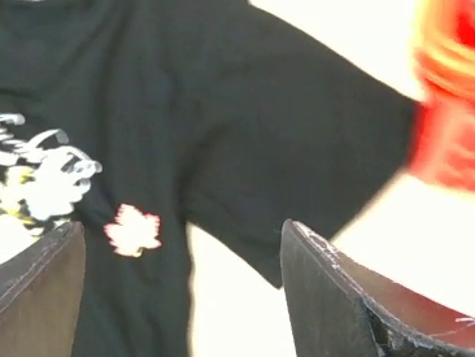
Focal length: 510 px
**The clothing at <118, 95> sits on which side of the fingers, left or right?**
left

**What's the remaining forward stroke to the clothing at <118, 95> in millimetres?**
~289 millimetres

